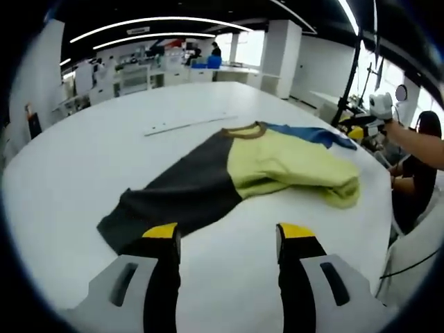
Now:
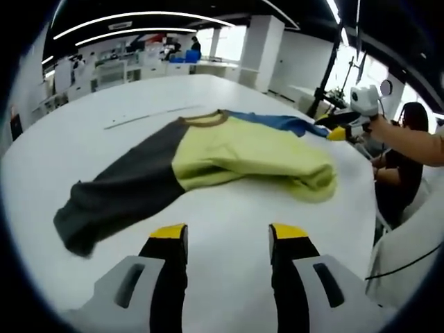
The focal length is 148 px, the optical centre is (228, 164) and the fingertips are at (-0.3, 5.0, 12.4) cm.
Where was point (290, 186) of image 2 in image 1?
[325, 195]
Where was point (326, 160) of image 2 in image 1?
[353, 172]
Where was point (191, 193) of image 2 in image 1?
[247, 202]
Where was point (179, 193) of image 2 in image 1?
[236, 201]
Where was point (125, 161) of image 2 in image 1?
[177, 171]
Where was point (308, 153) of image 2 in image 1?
[339, 166]
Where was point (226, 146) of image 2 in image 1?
[275, 160]
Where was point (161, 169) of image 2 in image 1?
[217, 180]
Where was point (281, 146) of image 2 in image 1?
[315, 158]
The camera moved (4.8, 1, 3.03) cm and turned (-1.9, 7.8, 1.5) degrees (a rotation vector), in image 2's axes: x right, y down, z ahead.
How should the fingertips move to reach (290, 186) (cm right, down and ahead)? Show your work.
Match in image 1: (325, 195)
Lens distortion: too large to triangulate
Depth by eye ≈ 22.4 cm
Right of the camera ≈ 10.2 cm
Down from the camera ≈ 3.6 cm
Offset = (right, down, depth) − fingertips = (10.2, 3.6, 22.4) − (-0.3, 5.0, 12.4) = (10.5, -1.4, 10.0) cm
Would the fingertips close on that exact spot? no
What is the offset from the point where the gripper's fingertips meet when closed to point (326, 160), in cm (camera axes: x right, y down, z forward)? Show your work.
Match in image 1: (353, 172)
Lens distortion: too large to triangulate
Depth by eye ≈ 21.2 cm
Right of the camera ≈ 16.8 cm
Down from the camera ≈ -0.7 cm
Offset = (right, down, depth) − fingertips = (16.8, -0.7, 21.2) − (-0.3, 5.0, 12.4) = (17.1, -5.7, 8.8) cm
Would the fingertips close on that exact spot? no
